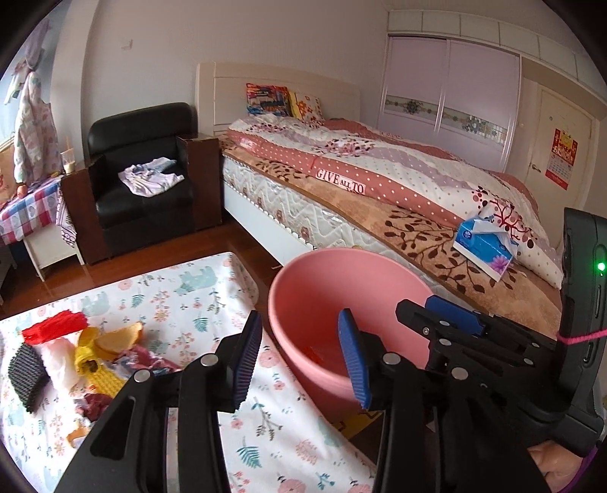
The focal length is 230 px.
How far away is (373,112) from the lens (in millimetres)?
2482

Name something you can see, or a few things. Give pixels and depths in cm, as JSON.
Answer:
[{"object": "floral cloth", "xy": [182, 296], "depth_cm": 28.9}, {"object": "blue tissue box", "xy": [484, 247], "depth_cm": 36.5}, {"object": "pink plastic bin", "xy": [311, 296], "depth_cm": 36.0}, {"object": "black armchair", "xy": [140, 189], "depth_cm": 93.6}, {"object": "bed", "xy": [379, 197], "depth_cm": 58.3}]

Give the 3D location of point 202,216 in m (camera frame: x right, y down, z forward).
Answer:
(-0.578, -0.239, 1.261)

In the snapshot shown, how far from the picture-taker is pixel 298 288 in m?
0.330

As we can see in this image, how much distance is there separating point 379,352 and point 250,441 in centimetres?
16.4

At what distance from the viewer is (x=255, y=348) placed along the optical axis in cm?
10.4

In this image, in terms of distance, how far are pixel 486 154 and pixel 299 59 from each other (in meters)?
2.115

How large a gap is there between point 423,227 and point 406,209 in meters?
0.087

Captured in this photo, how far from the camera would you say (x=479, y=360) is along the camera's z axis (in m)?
0.081

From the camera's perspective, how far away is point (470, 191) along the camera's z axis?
446 mm

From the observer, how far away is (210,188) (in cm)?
120.2

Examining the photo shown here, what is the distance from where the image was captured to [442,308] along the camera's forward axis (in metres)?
0.168

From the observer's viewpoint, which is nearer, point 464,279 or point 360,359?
point 360,359

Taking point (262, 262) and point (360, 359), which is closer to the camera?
point (360, 359)

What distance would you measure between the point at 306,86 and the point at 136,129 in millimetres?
1493

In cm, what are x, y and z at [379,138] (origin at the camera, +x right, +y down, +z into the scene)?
(56.7, -87.5, 149.9)

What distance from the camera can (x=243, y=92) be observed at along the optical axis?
145.0 cm

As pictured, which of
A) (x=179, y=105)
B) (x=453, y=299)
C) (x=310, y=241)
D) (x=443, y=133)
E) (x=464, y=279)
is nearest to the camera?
(x=464, y=279)
